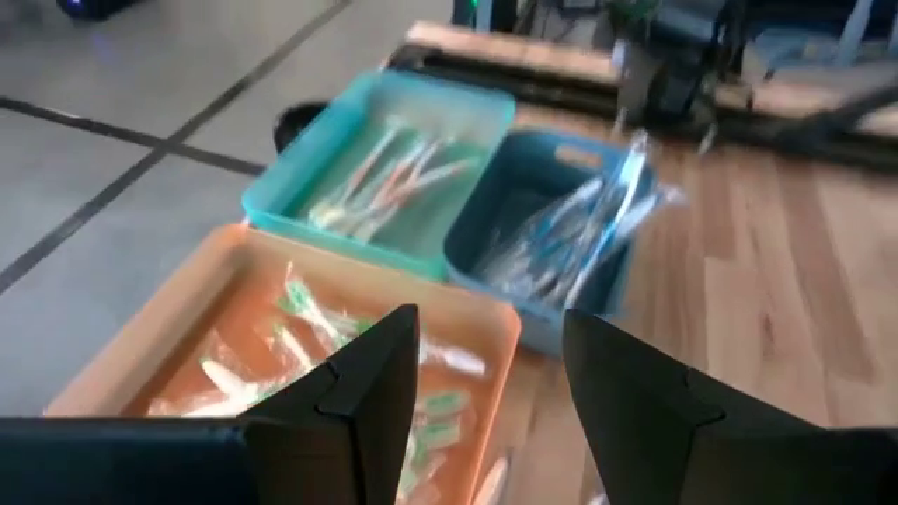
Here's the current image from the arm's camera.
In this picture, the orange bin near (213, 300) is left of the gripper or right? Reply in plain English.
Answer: Left, no doubt.
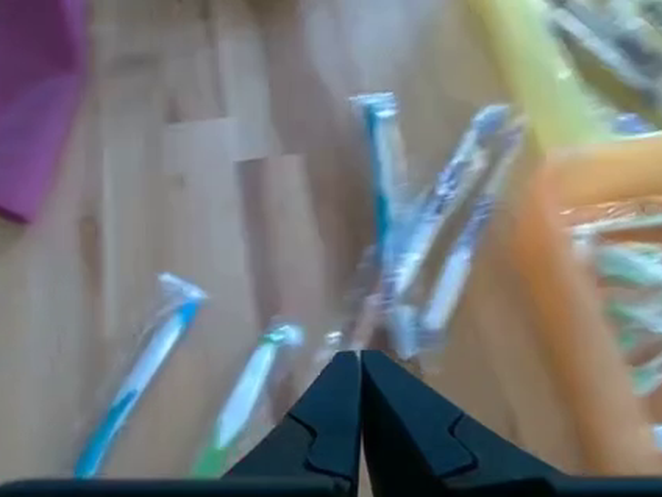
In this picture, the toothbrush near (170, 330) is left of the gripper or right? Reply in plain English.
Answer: Left, no doubt.
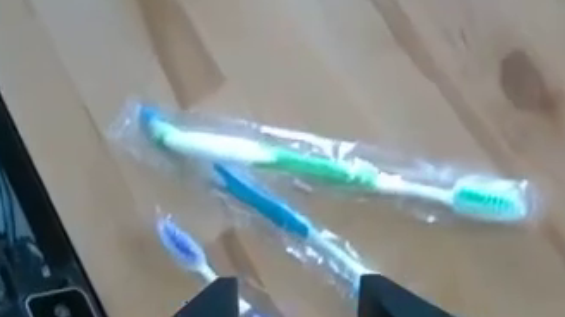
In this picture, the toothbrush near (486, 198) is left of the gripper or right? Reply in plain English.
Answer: Right, no doubt.
